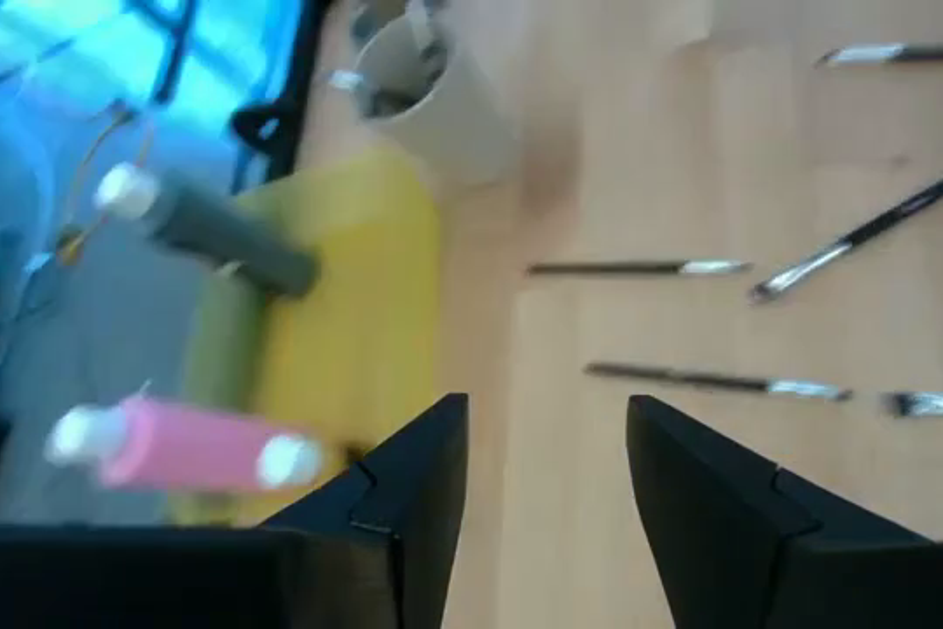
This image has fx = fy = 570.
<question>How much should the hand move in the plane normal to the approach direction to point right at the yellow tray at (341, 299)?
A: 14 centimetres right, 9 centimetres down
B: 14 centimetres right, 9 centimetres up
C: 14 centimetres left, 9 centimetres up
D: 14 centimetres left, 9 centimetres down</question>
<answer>D</answer>
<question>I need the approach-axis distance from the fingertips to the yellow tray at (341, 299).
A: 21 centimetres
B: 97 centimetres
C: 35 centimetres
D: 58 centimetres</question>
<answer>C</answer>
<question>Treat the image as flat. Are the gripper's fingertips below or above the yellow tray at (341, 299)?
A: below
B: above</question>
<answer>A</answer>
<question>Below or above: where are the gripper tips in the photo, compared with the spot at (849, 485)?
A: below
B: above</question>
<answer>B</answer>
